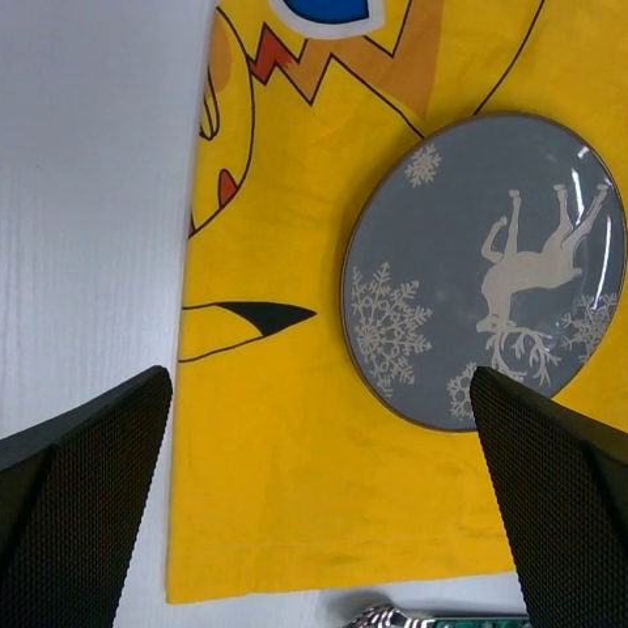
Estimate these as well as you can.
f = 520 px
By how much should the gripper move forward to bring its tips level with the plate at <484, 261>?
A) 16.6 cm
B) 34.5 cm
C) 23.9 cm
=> A) 16.6 cm
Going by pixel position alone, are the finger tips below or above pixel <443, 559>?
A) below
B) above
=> B) above
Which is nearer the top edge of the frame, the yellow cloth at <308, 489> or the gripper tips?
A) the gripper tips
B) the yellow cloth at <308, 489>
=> A) the gripper tips
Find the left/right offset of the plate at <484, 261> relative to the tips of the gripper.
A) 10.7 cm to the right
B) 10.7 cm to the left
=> A) 10.7 cm to the right
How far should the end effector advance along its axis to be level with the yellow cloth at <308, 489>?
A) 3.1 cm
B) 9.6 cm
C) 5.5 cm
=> C) 5.5 cm
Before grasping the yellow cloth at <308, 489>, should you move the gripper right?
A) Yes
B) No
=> B) No
